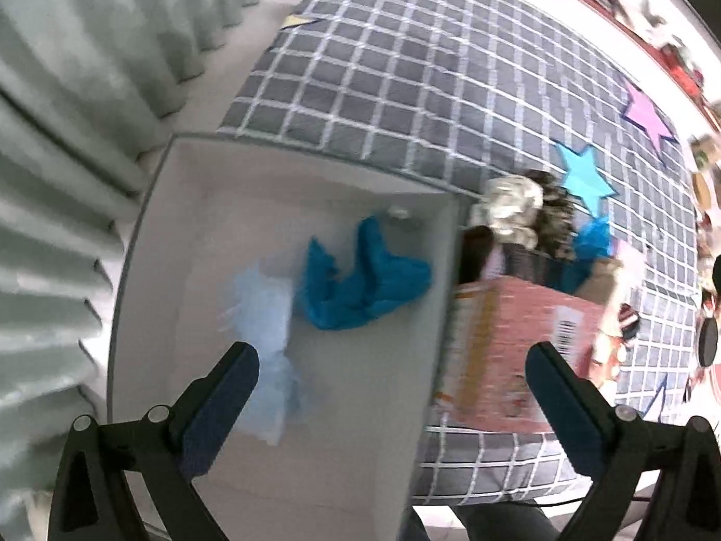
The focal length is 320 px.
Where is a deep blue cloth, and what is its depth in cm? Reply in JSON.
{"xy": [365, 282], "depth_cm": 24.7}
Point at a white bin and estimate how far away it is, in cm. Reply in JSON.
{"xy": [155, 264], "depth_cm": 18.5}
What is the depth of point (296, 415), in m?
0.240
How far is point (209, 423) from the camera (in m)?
0.066
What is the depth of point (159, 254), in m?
0.188
